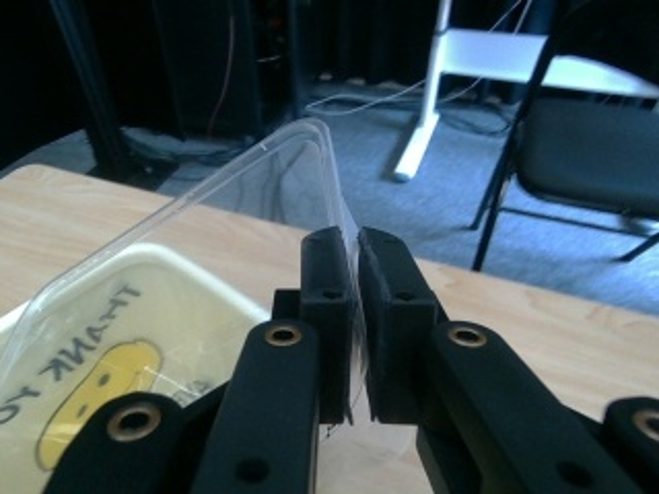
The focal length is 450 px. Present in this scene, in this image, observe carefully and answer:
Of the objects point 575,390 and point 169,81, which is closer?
point 575,390

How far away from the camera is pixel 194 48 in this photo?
4.678 ft

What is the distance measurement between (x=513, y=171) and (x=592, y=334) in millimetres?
601

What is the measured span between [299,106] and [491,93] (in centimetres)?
83.1

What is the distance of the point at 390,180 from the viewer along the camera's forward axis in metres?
1.557

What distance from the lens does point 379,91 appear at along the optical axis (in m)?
2.011

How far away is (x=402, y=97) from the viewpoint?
1975 mm

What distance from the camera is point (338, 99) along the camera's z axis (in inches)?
77.74

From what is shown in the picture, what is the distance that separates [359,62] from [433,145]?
0.617 metres

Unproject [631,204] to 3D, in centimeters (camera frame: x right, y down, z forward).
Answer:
(52.5, -7.4, 80.8)

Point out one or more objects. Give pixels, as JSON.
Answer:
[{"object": "clear plastic lid", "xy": [209, 237]}]

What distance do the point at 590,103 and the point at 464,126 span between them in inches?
31.22

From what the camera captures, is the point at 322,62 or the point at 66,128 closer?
the point at 66,128

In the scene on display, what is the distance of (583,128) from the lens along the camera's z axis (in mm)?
960

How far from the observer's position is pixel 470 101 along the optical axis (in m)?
1.962

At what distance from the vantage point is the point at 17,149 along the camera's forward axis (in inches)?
51.71

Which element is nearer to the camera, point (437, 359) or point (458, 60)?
point (437, 359)

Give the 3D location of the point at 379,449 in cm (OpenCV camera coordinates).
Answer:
(3.5, 14.1, 31.3)
